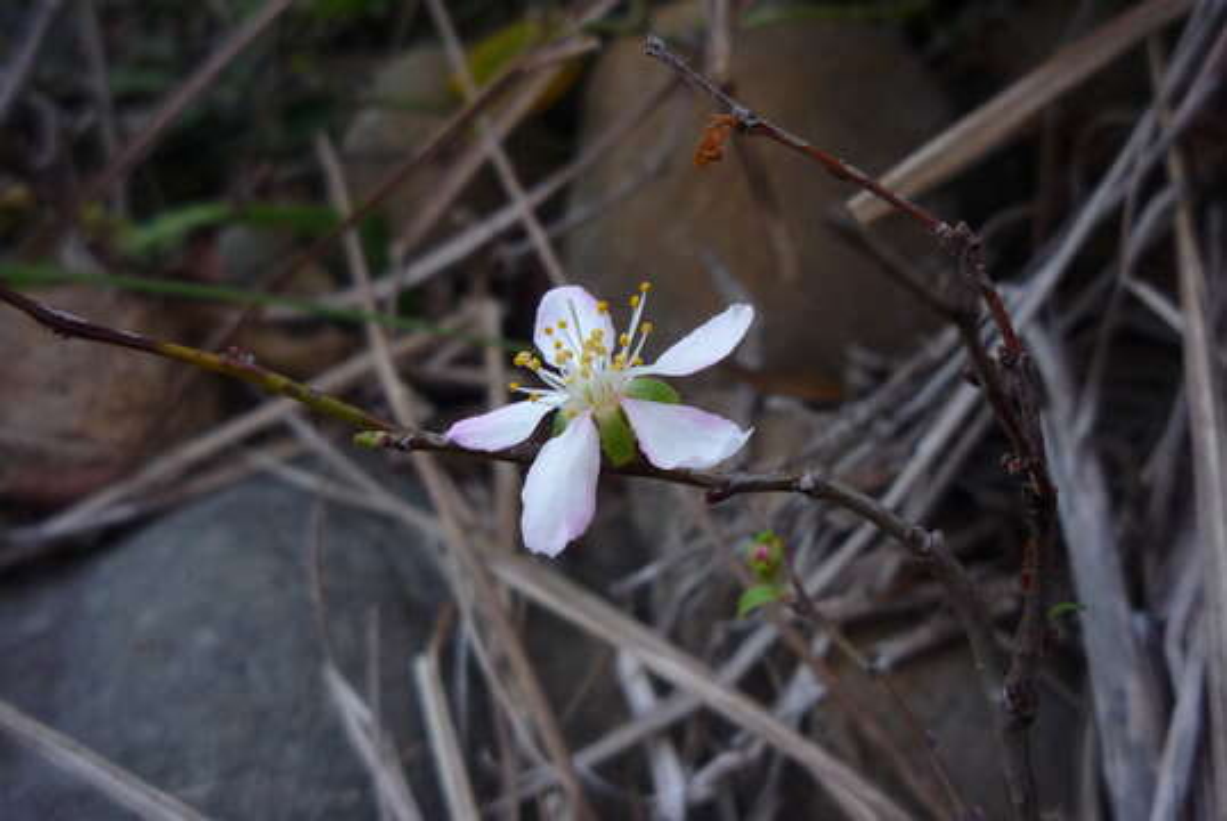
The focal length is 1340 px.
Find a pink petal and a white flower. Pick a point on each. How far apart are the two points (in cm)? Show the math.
Pink petal: at (562, 489), depth ≈ 10.5 cm
White flower: at (603, 407), depth ≈ 11.3 cm
Offset across the image ≈ 0.7 cm
Depth offset = 11.3 − 10.5 = 0.8 cm
Distance = √(offset across the image² + depth offset²) = √(0.7² + 0.8²) = 1.1 cm
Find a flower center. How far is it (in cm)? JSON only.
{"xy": [589, 359], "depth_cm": 12.3}
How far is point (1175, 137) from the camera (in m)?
0.164
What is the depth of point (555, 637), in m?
0.177
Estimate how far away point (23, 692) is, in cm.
16.4
